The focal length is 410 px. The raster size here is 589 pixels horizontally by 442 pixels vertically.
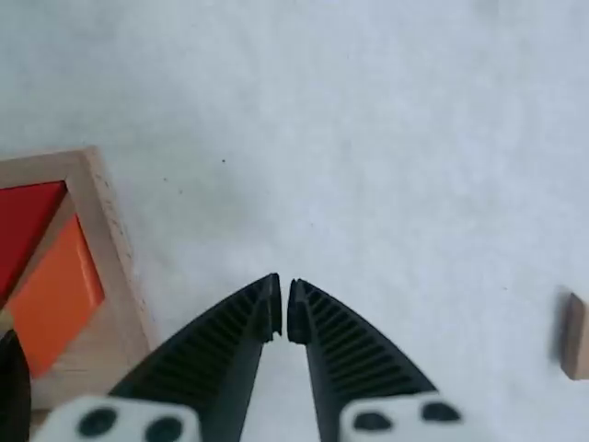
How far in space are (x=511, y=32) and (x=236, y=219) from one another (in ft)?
0.333

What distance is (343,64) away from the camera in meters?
0.123

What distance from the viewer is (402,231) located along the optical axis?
14.4 cm

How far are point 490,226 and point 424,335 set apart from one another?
0.049 meters

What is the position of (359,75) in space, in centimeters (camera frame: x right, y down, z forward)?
(1.6, -4.4, 12.4)

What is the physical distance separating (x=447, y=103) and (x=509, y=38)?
0.023 meters

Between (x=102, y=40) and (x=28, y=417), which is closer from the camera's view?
(x=102, y=40)

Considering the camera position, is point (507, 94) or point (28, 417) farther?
point (28, 417)

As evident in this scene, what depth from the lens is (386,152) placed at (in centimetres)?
13.3

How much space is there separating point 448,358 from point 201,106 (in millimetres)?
131

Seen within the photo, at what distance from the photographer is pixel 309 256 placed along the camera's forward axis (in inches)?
5.88

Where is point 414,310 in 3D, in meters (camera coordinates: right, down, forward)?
(0.041, 0.034, 0.156)

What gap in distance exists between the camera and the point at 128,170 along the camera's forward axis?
0.139 metres

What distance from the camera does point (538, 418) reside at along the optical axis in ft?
0.572

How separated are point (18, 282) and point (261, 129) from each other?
0.104 metres

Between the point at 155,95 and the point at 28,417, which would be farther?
the point at 28,417

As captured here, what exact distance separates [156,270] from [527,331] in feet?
0.462

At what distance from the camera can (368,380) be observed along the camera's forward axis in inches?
3.42

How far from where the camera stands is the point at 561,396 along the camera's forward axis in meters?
0.169

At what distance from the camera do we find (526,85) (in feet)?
0.403

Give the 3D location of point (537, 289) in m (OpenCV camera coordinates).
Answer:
(0.083, 0.025, 0.150)
